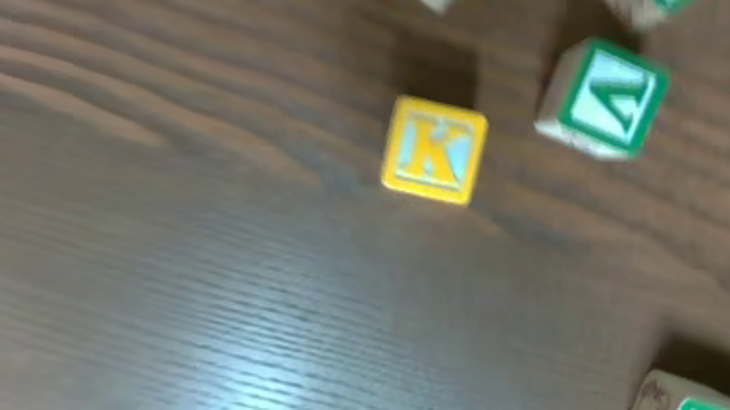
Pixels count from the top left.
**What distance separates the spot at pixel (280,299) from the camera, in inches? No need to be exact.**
10 inches

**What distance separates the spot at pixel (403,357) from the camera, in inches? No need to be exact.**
10 inches

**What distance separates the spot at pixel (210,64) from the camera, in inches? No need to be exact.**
9 inches

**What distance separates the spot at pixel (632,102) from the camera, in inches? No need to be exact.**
8 inches

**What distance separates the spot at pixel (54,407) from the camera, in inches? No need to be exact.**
10 inches

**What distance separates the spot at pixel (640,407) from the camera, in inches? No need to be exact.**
10 inches

